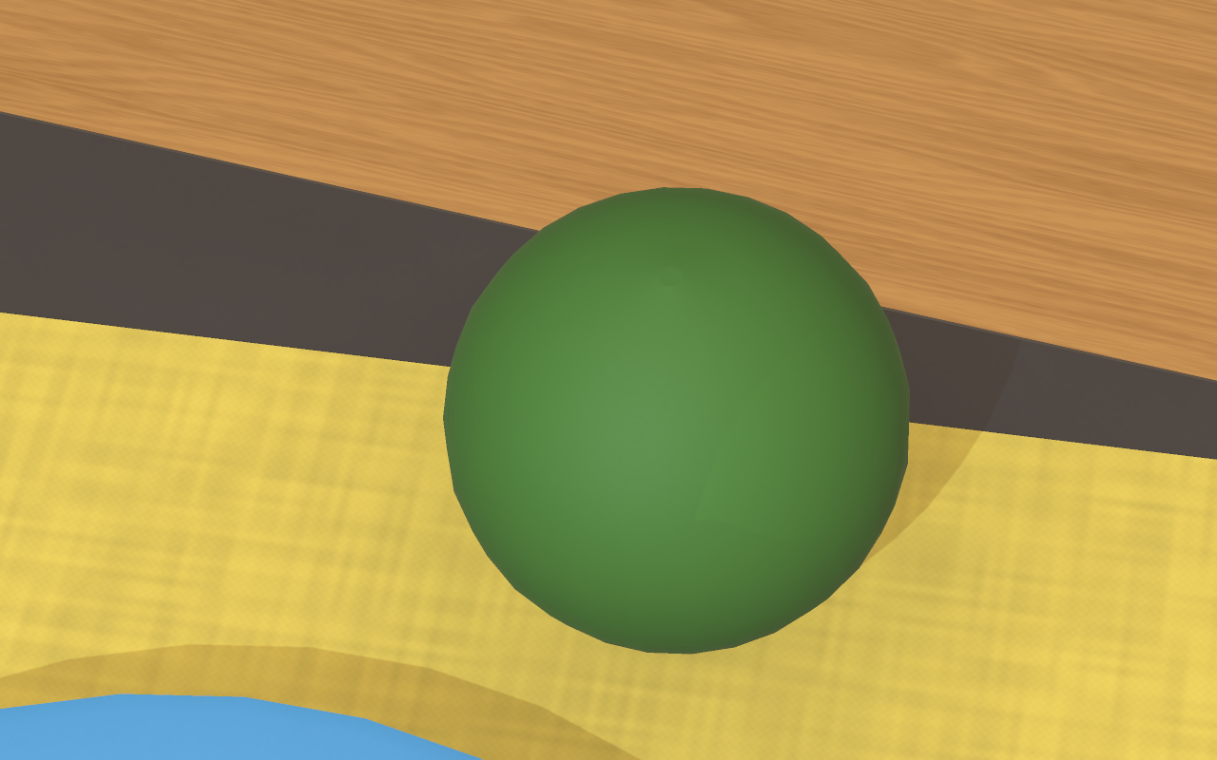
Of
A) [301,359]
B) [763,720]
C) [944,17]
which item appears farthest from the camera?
[944,17]

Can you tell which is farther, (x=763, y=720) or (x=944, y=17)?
(x=944, y=17)

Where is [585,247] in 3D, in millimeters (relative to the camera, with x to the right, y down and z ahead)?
(-3, -18, 565)

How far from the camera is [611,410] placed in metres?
0.552

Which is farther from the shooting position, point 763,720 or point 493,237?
point 493,237

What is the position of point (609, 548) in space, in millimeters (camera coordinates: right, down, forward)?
(0, 23, 557)

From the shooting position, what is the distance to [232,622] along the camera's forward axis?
23.88 inches

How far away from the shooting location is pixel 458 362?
1.887 ft

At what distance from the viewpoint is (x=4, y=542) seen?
24.28 inches

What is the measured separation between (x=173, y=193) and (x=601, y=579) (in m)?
0.131

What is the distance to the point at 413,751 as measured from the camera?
573mm

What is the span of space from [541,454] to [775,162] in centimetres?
129.1

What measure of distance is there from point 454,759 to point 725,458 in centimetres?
6.0

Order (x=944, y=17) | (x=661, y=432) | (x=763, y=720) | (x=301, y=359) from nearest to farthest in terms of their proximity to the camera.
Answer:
1. (x=661, y=432)
2. (x=763, y=720)
3. (x=301, y=359)
4. (x=944, y=17)

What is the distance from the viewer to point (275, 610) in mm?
608

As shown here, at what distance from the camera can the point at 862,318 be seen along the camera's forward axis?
0.568 metres

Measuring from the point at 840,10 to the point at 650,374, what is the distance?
4.449 feet

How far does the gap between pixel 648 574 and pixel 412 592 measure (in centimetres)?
6.1

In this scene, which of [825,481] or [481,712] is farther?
[481,712]

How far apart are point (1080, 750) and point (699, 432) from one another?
0.266 ft

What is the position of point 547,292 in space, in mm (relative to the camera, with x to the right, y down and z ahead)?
(-8, -12, 563)

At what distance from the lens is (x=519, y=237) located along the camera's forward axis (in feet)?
2.127

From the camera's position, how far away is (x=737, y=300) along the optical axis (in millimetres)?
556
